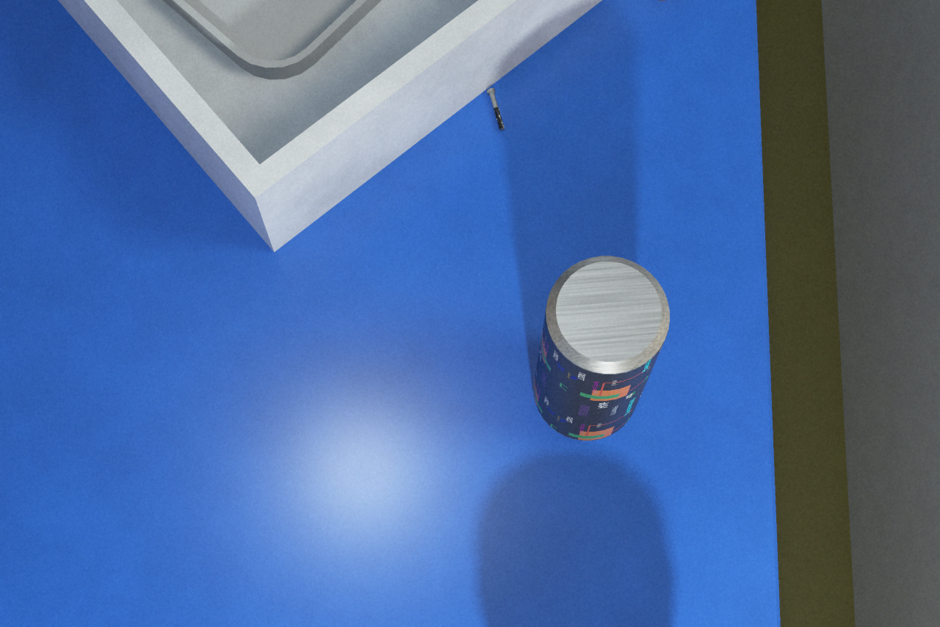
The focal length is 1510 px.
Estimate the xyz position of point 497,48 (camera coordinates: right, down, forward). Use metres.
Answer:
(0.014, -0.138, 0.786)

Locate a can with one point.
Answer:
[598, 346]

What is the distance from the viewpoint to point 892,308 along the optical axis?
1408mm

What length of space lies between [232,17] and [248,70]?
0.111 feet

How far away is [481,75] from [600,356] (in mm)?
224

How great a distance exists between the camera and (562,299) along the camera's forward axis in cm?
64.2

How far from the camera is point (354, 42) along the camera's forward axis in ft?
2.708

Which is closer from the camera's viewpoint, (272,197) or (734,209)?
(272,197)

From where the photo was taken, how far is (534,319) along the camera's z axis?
78.0 cm

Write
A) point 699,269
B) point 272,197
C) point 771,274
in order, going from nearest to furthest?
point 272,197
point 699,269
point 771,274

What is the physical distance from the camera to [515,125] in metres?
0.814

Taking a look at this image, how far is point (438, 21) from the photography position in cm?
83.0

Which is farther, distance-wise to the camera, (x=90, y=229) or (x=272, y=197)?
(x=90, y=229)

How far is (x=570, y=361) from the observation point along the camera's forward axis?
63.9 cm

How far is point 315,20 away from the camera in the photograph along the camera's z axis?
32.53 inches

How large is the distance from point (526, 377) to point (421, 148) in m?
0.139

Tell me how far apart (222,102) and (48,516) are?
23.7cm

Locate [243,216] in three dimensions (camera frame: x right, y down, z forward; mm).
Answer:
(-120, -51, 797)
